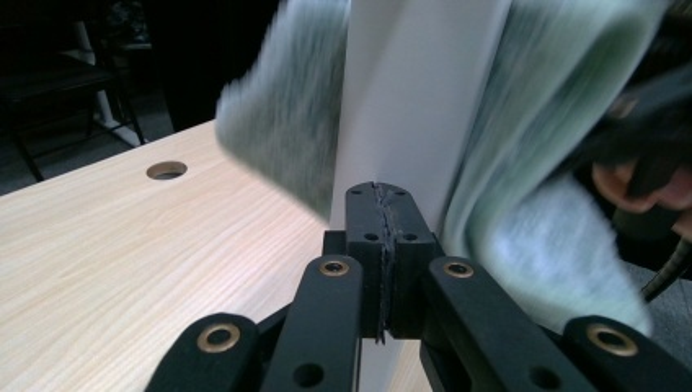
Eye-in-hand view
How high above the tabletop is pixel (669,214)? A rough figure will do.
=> about 17cm
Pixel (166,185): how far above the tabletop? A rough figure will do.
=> about 0cm
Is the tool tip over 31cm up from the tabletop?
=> no
